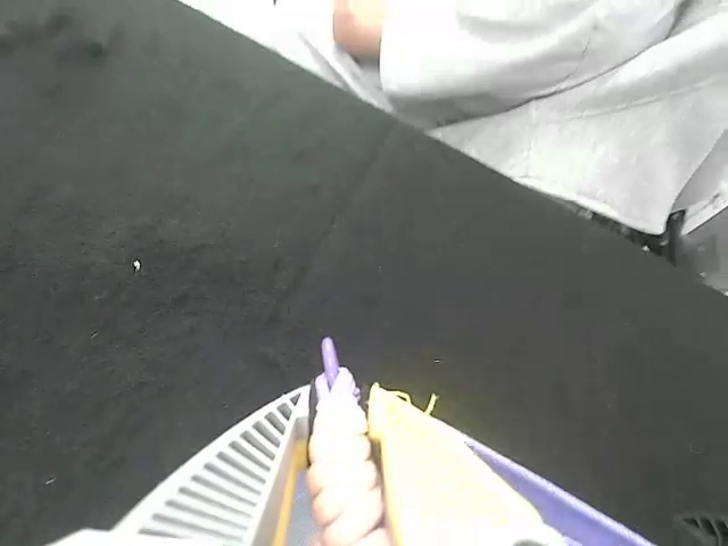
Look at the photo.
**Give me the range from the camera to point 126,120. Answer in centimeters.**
About 38.6 cm from the camera.

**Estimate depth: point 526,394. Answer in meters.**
The depth is 0.364 m.

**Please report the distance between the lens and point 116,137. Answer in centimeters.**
Approximately 37.6 cm.

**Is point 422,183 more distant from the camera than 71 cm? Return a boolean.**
False

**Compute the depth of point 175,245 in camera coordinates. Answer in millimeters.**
It's roughly 345 mm from the lens.

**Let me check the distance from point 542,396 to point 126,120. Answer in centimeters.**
Approximately 36.3 cm.

